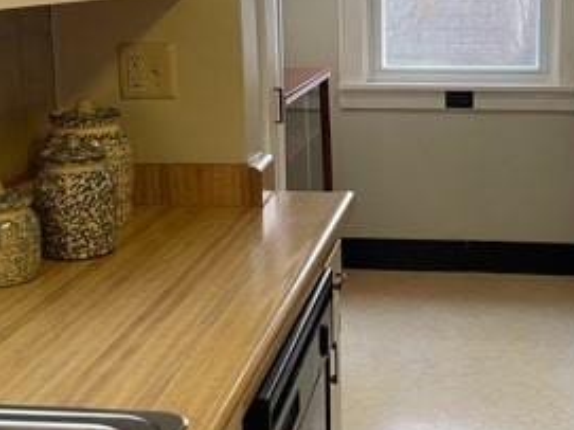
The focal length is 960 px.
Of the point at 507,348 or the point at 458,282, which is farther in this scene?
the point at 458,282

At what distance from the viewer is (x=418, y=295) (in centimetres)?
408

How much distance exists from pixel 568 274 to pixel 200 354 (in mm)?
3254

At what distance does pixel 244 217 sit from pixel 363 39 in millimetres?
2428

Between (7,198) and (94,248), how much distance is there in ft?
0.61

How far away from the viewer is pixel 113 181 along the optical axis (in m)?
1.79

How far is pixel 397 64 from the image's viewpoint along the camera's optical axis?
14.1 feet

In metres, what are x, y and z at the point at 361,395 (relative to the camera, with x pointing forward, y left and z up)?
(3.17, -0.25, -0.59)

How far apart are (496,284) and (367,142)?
0.86m

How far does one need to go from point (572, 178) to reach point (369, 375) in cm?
149

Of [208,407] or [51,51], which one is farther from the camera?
[51,51]

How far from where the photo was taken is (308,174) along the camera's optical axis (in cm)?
392

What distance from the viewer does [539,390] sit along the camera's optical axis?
314 centimetres

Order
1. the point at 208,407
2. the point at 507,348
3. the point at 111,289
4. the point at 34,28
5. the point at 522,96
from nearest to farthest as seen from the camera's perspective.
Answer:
the point at 208,407, the point at 111,289, the point at 34,28, the point at 507,348, the point at 522,96

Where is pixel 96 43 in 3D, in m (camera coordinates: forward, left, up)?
(2.05, 0.40, 0.36)

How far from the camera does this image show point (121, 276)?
1.64m

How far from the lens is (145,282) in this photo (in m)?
1.60

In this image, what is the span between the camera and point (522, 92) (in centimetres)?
410

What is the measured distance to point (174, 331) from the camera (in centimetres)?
138

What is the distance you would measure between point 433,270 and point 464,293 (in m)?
0.33

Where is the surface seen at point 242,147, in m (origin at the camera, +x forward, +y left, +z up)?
(2.04, 0.09, 0.14)

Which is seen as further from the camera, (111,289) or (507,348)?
(507,348)

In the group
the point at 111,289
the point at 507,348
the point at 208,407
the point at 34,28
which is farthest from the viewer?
the point at 507,348
